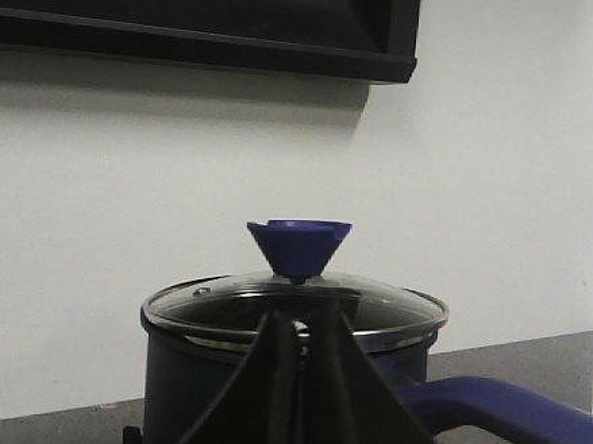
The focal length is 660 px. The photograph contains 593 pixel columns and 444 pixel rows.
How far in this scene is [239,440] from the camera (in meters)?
0.07

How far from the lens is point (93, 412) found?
23.40 inches

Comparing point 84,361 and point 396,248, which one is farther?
point 396,248

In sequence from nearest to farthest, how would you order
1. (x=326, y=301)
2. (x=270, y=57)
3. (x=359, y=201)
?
1. (x=326, y=301)
2. (x=270, y=57)
3. (x=359, y=201)

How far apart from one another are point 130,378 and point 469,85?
483mm

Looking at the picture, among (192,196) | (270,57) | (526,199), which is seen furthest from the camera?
(526,199)

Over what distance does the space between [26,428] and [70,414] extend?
3.9 cm

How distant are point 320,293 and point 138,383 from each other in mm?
330

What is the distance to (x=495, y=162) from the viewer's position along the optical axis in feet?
2.62

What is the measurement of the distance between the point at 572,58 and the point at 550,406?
2.332 ft

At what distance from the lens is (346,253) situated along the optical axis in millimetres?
714

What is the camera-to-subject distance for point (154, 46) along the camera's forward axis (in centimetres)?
52.0

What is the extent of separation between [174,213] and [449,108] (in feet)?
1.12

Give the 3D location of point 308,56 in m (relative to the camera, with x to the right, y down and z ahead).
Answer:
(0.011, -0.148, 0.584)

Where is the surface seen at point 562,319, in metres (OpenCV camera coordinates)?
(0.353, 0.128, 0.898)

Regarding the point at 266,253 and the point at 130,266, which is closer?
the point at 266,253

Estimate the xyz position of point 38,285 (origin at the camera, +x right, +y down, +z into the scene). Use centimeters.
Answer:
(-21.5, 5.2, 56.7)

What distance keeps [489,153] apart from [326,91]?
0.789 ft

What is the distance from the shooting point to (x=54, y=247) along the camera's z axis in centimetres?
56.8

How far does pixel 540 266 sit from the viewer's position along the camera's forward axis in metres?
0.86

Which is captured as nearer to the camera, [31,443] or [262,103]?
[31,443]

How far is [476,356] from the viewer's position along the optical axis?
0.78 m

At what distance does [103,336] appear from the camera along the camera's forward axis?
602 millimetres
